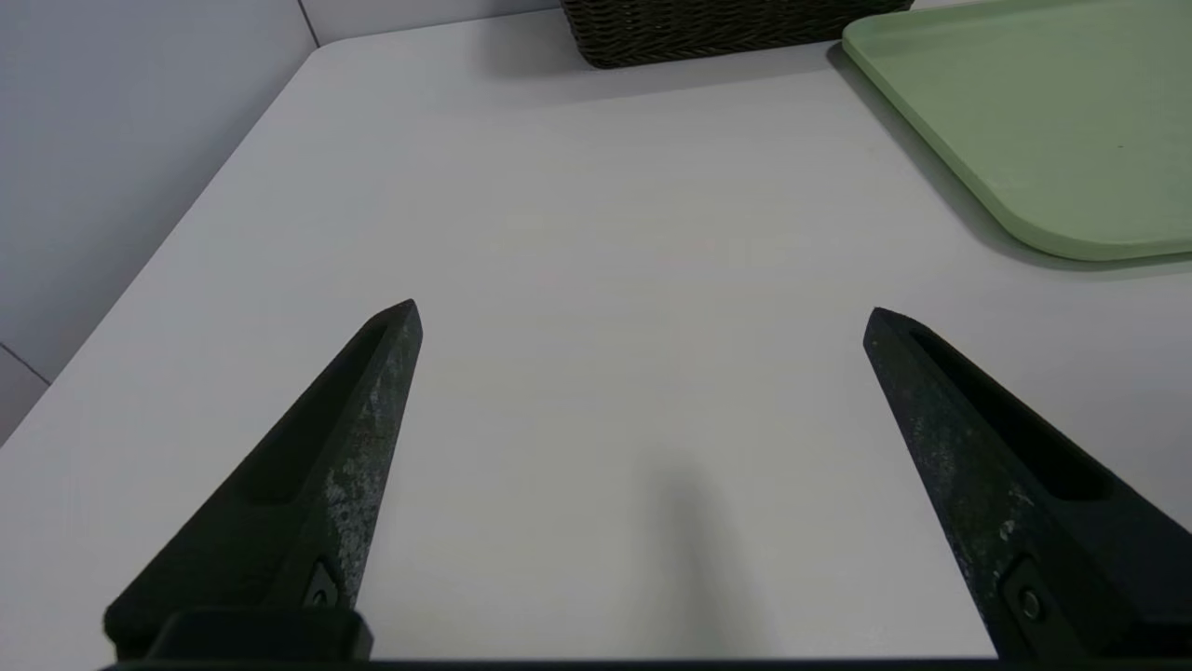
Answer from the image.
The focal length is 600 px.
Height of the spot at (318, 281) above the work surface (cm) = 0.0
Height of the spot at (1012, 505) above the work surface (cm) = 9.5
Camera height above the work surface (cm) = 17.2
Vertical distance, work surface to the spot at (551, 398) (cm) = 0.0
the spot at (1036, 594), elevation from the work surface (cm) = 9.1
